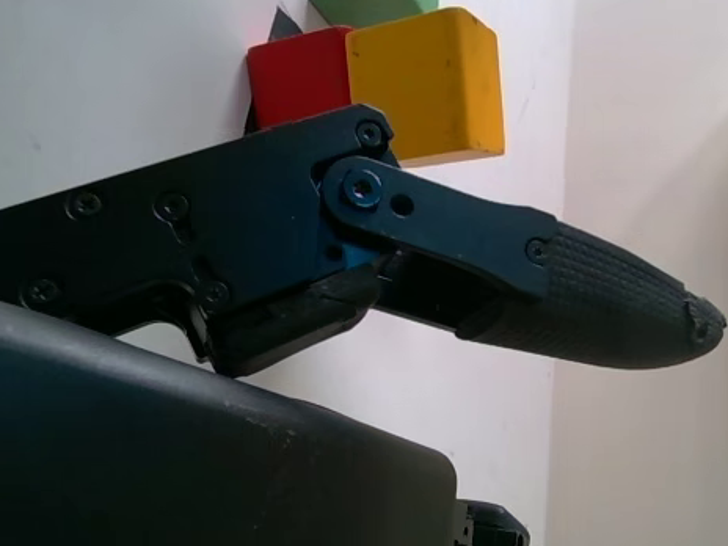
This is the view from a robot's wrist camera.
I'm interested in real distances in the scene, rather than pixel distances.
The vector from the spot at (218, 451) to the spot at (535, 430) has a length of 49.6 centimeters.
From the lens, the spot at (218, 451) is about 6.3 centimeters away.
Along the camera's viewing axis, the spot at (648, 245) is 57.8 centimeters out.
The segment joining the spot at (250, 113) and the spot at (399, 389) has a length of 16.5 centimeters.
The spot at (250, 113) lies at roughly 24.8 centimeters from the camera.
